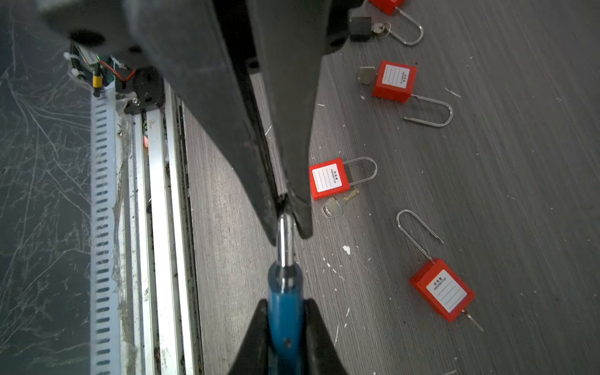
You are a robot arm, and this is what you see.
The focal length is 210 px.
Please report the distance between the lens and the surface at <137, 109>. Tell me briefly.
Somewhere near 31cm.

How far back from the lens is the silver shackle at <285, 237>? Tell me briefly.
About 8cm from the camera.

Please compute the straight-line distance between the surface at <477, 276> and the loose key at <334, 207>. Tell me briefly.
Around 17cm.

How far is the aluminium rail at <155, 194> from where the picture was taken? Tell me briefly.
Looks like 29cm.

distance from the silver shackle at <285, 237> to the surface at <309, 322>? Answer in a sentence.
The distance is about 3cm.

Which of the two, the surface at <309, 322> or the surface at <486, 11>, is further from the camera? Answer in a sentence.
The surface at <486, 11> is more distant.

